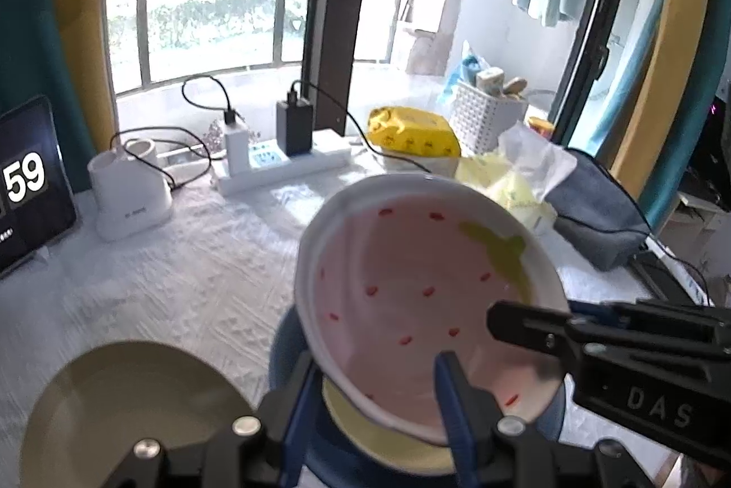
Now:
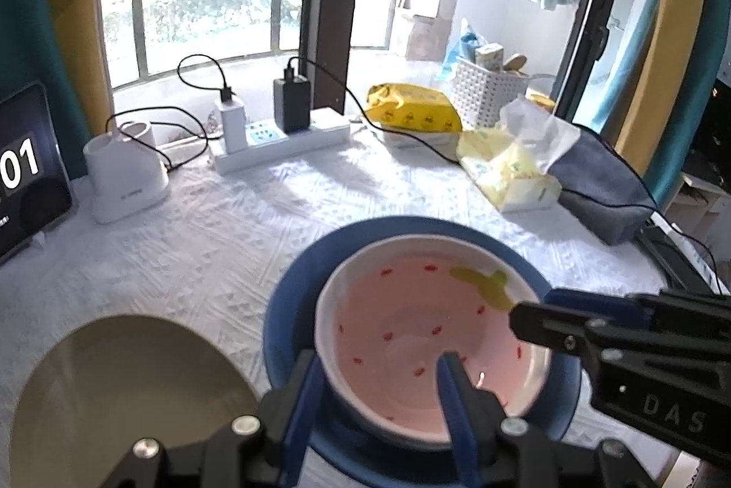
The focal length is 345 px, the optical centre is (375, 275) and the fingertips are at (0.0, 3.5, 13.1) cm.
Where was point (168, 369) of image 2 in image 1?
[175, 392]
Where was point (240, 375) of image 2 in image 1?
[244, 399]
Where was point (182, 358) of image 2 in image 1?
[189, 383]
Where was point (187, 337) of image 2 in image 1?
[192, 362]
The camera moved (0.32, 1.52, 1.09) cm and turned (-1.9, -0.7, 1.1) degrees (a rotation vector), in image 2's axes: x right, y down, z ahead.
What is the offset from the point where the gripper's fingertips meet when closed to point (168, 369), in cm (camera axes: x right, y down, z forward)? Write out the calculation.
In image 1: (175, 392)
Lens distortion: large, but it has little effect on this depth
Corrected for the turn = (175, 392) rotated by (1.9, 0.7, -1.1) degrees = (185, 382)
Parallax in x = 185 − 168 = 17 px
Pixels from centre = 185 − 375 = -190 px
Depth = (focal length × move right − pixels from centre × move ahead) / parallax = (345 × 0.32 − (-190) × 1.09) / 17 = (110.4 − (-207.1)) / 17 = 317.5 / 17 = 18.7 cm
Right of the camera ≈ -13.3 cm
Down from the camera ≈ 6.0 cm
From the fingertips = (right, down, depth) − fingertips = (-13.3, 6.0, 18.7) − (0.0, 3.5, 13.1) = (-13.3, 2.5, 5.6) cm
Between the fingers? no
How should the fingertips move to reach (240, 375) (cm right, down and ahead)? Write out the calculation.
In image 1: (244, 399)
Lens distortion: too large to triangulate
Estimated depth ≈ 17.0 cm
Right of the camera ≈ -7.3 cm
Down from the camera ≈ 5.4 cm
From the fingertips = (right, down, depth) − fingertips = (-7.3, 5.4, 17.0) − (0.0, 3.5, 13.1) = (-7.3, 1.9, 3.9) cm
Between the fingers? no
